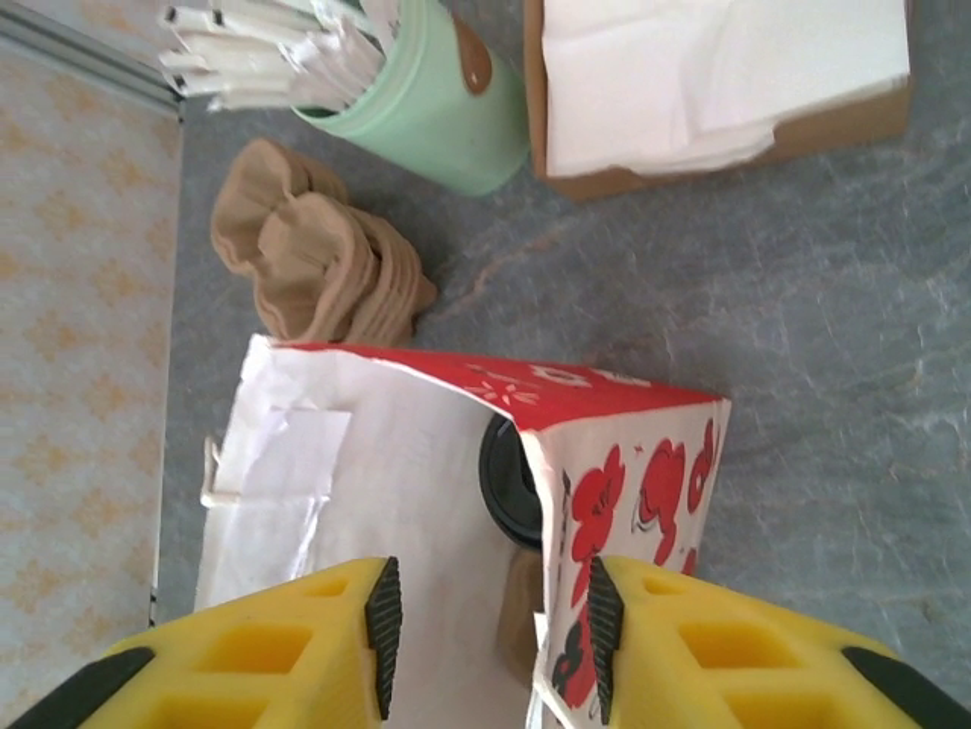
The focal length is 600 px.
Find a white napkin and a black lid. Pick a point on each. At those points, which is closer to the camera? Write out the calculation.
White napkin: at (662, 84), depth ~ 36.0 cm
Black lid: at (507, 482), depth ~ 29.2 cm
Comparison: 29.2 < 36.0
Answer: black lid
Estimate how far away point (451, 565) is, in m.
0.35
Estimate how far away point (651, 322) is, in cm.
40.0
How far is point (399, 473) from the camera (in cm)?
29.7
